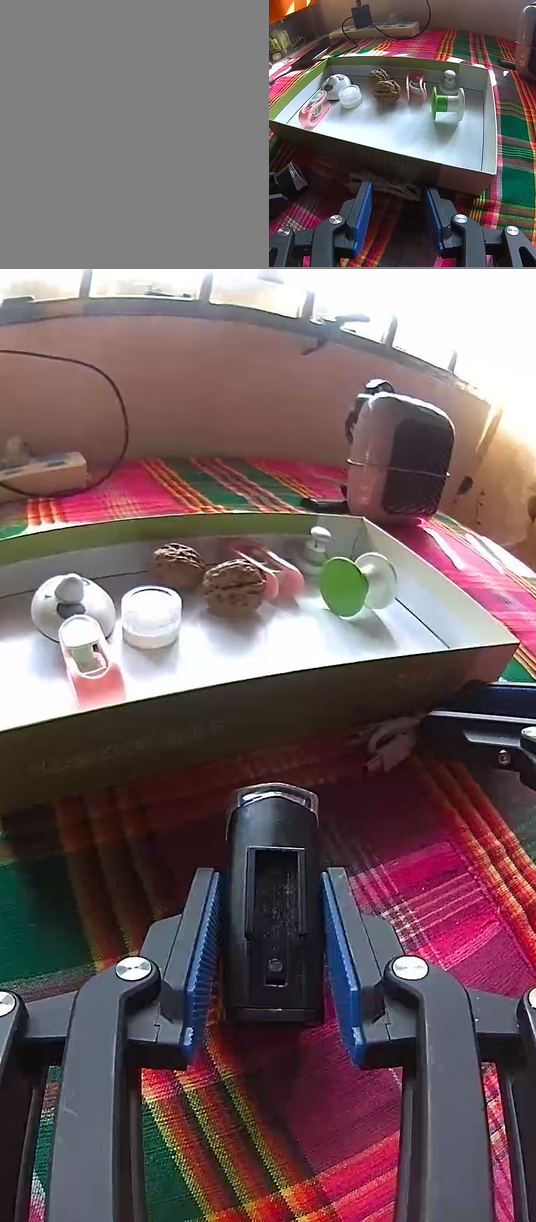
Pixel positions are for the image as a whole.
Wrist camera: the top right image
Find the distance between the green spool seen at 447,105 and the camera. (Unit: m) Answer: 0.164 meters
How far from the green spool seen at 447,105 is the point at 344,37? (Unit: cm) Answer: 40.7 centimeters
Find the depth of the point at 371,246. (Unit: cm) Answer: 10.6 centimeters
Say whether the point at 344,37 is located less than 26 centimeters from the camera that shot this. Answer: No
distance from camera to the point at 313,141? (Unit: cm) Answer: 14.9 centimeters
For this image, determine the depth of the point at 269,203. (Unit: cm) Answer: 10.5 centimeters
